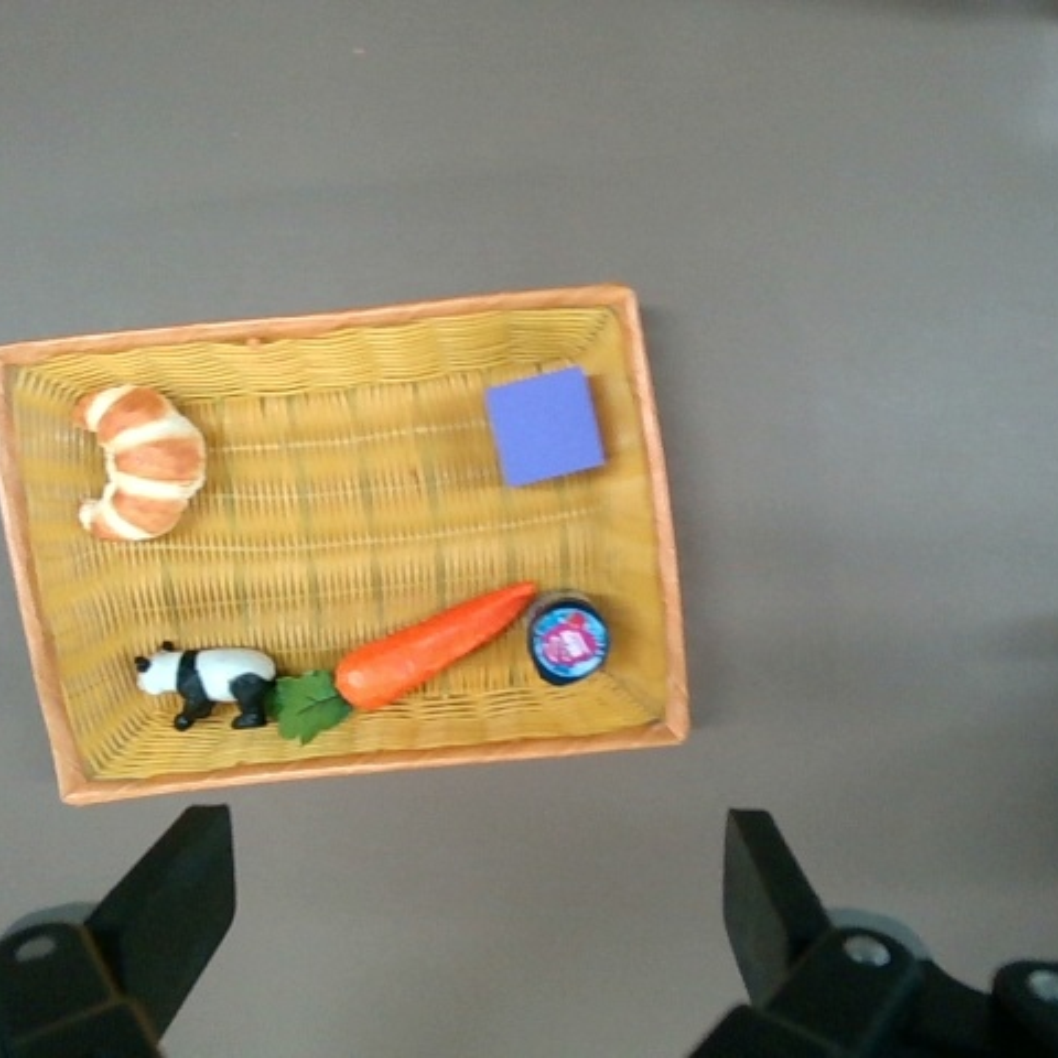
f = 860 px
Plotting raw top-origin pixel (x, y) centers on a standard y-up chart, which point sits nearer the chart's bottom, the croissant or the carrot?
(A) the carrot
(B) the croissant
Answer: (B) the croissant
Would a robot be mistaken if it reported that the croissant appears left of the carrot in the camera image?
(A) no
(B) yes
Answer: (A) no
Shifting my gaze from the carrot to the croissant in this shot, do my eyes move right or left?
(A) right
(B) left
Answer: (B) left
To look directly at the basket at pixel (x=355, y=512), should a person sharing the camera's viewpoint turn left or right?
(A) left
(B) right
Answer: (A) left
